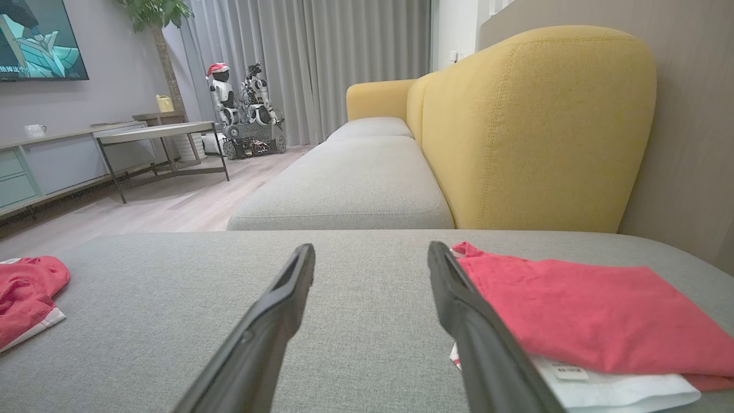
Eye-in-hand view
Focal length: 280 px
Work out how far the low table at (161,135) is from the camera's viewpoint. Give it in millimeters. 1846mm
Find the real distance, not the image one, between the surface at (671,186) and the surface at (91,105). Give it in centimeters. 348.5cm
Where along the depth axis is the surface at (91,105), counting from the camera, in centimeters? 225.7cm
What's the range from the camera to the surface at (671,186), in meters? 0.456m
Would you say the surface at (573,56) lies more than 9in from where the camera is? yes
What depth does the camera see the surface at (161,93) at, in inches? 118.3in
